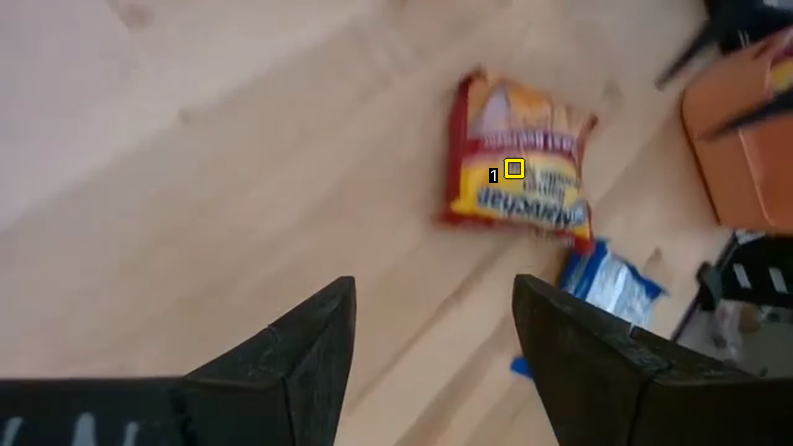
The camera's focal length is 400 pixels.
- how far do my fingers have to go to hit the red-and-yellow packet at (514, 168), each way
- Right by 6.4 cm; up by 0.2 cm; forward by 16.4 cm
